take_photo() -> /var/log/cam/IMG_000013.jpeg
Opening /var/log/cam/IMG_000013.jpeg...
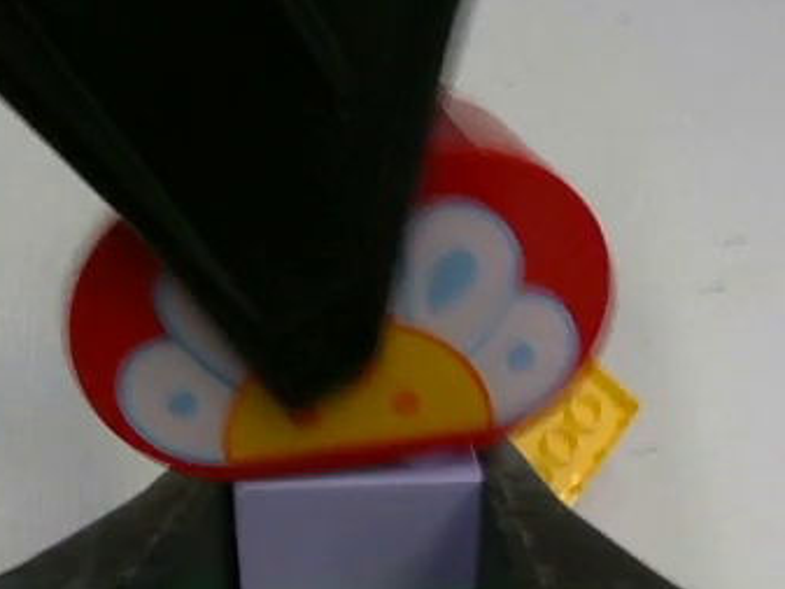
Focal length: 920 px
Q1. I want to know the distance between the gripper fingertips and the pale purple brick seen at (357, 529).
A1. I'd put it at 3.4 cm.

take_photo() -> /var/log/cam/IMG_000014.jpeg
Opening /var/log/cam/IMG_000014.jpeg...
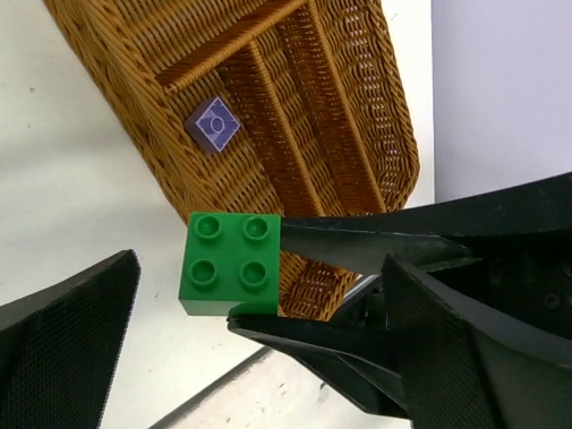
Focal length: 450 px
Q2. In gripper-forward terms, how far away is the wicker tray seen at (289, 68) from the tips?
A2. Looks like 30.3 cm.

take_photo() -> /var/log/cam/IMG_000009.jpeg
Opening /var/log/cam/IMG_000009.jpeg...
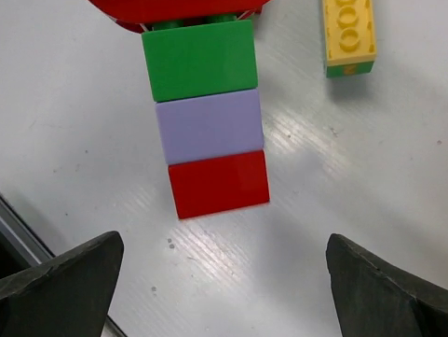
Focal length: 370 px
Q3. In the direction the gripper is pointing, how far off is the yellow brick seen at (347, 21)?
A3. It's 16.4 cm.

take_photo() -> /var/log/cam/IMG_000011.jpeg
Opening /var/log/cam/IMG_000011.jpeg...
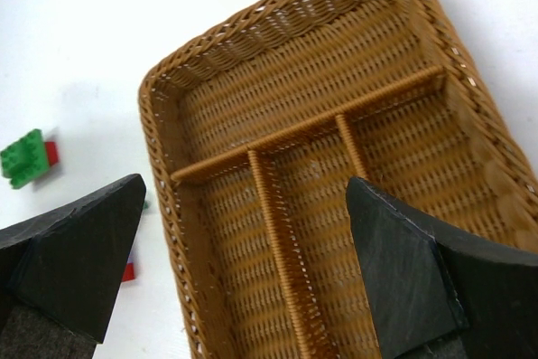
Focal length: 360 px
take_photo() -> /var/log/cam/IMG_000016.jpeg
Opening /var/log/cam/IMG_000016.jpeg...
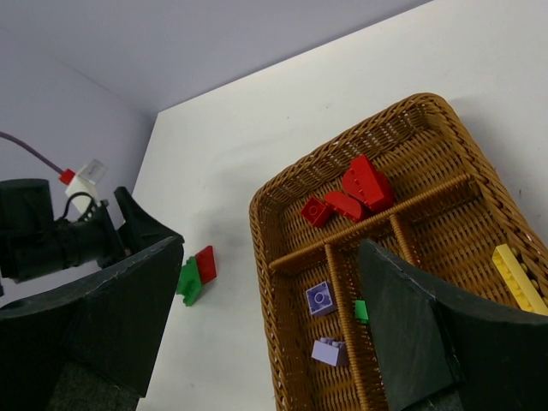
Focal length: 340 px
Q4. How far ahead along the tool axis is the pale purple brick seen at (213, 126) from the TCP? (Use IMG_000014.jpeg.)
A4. Looks like 19.6 cm.

